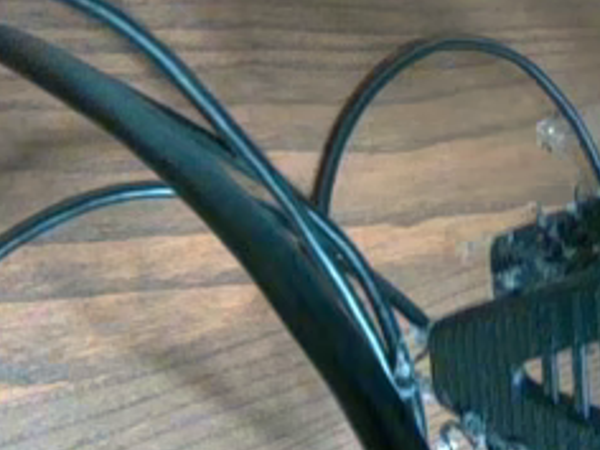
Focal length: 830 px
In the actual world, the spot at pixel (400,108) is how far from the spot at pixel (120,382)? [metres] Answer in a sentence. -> That's roughly 0.13 m.
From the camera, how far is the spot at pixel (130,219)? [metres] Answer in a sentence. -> The depth is 0.23 m.
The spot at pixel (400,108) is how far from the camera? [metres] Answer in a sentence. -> The depth is 0.29 m.
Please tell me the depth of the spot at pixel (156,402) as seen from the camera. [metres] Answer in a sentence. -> The spot at pixel (156,402) sits about 0.23 m away.
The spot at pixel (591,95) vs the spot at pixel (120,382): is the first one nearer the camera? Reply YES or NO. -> NO
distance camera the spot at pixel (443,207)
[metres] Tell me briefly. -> Roughly 0.30 m from the viewpoint.
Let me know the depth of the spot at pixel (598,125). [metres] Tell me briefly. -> Approximately 0.35 m.
